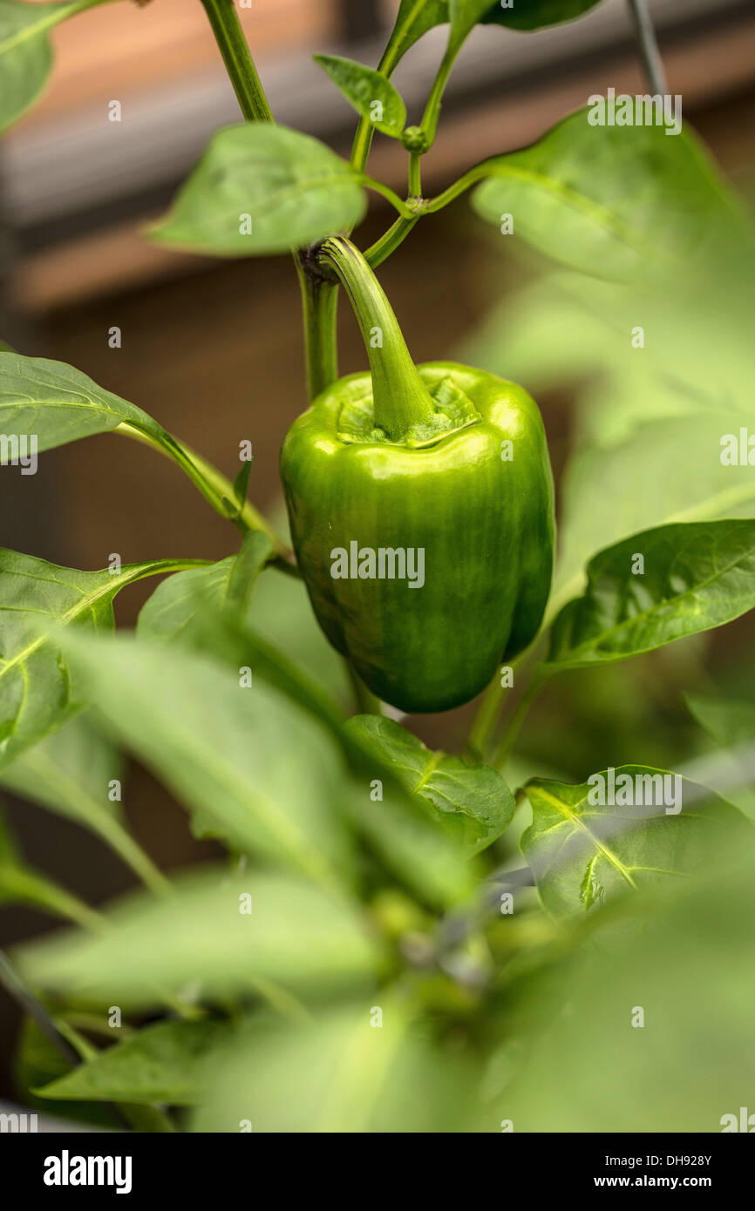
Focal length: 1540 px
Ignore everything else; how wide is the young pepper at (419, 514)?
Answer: roughly 6.9 cm
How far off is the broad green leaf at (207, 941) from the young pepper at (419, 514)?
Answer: 13.9 cm or so.
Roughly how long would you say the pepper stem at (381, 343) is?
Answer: Around 5.2 cm, longest side.
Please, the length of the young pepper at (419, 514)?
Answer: It measures roughly 12.5 cm.
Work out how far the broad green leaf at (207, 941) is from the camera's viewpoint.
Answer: About 28.8 cm.
